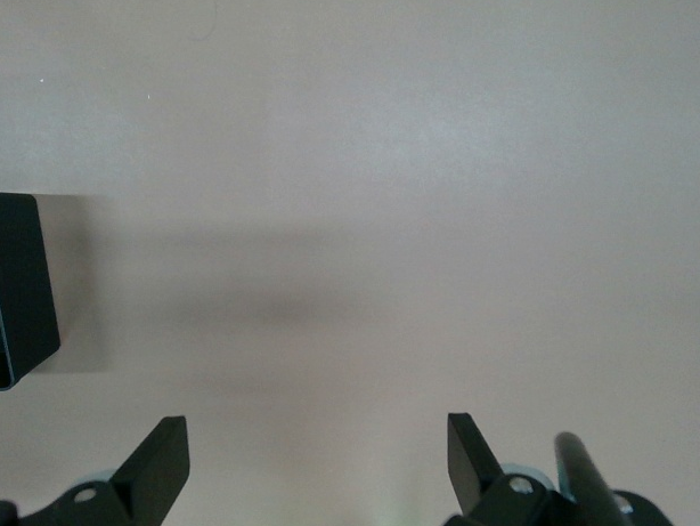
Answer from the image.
- How much farther into the scene does the point at (2, 221) lie than the point at (477, 435)?
1. 753 mm
2. 386 mm
- 2. 386 mm
- From this vantage point, how far off is the point at (29, 236)?
1. 801 mm
2. 564 mm
3. 1139 mm
4. 1618 mm
- 2. 564 mm
- Depth estimate for the point at (127, 259), please.
1. 1283 mm
2. 604 mm
- 2. 604 mm
- From the camera, how far is the point at (317, 191)?
1. 581 mm
2. 882 mm
3. 383 mm
4. 252 mm
- 1. 581 mm
- Along the viewing direction, how far away is the point at (237, 201)?
1. 586 mm
2. 280 mm
3. 1228 mm
- 1. 586 mm
